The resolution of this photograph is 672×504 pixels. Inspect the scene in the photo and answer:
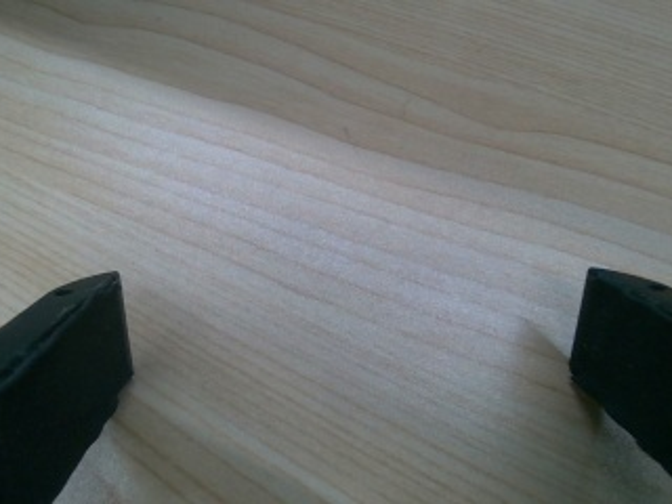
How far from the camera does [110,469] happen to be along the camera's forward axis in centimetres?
8.5

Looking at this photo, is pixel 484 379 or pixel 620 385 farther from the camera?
pixel 484 379

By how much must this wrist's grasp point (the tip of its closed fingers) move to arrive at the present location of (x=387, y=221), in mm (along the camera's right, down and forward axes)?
(10, -14, 1)

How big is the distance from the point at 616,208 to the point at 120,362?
0.395ft

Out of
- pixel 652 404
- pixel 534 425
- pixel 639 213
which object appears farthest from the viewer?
pixel 639 213

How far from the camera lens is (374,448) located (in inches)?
3.57

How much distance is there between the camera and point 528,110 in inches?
5.25

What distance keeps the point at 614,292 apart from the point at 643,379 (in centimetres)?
1.4

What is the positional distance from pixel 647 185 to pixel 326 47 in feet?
0.321

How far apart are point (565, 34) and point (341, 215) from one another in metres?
0.100

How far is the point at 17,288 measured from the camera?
0.100 m

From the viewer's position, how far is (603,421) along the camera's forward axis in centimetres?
9.6

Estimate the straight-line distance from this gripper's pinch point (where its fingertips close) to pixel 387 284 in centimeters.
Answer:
1.1

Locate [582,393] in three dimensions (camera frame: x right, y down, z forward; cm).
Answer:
(5.1, 3.0, 9.8)

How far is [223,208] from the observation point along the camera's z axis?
113 mm

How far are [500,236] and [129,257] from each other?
9.0 cm

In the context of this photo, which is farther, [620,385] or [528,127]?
[528,127]

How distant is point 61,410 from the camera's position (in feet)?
0.199

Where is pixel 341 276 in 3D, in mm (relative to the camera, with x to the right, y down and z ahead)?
(1, 6, 107)

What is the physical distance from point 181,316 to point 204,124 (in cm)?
5.5

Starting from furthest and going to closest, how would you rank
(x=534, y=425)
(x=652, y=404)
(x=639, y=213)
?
(x=639, y=213) → (x=534, y=425) → (x=652, y=404)

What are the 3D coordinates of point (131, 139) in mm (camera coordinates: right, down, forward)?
(-56, -31, 121)

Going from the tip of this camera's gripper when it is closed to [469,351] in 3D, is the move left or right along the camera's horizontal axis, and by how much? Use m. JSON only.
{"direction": "right", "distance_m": 0.026}

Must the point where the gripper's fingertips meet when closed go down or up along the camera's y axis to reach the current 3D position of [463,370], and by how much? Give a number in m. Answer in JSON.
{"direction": "down", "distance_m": 0.019}

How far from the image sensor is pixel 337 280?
0.348ft

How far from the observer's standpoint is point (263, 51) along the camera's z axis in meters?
0.139

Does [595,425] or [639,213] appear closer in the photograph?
[595,425]
